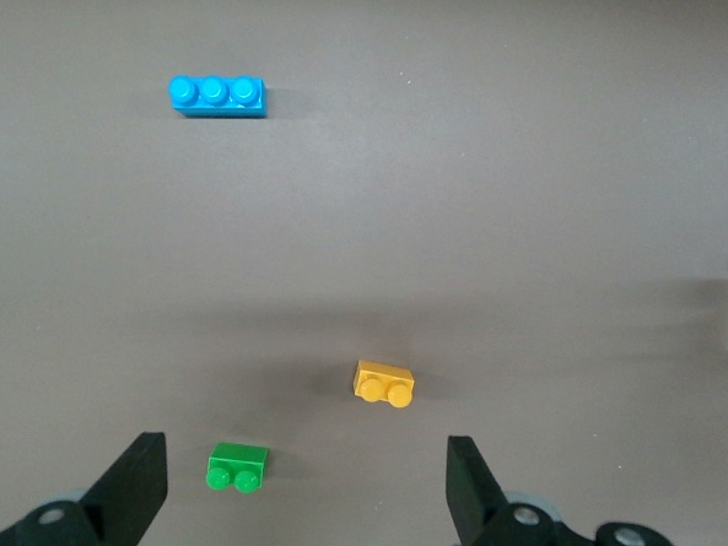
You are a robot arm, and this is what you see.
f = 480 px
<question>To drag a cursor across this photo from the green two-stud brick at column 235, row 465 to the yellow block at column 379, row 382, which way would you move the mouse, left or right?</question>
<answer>right</answer>
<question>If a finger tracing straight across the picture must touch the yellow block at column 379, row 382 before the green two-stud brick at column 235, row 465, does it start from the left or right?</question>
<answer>right</answer>
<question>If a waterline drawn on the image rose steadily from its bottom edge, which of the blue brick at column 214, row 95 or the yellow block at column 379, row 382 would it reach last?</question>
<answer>the blue brick</answer>
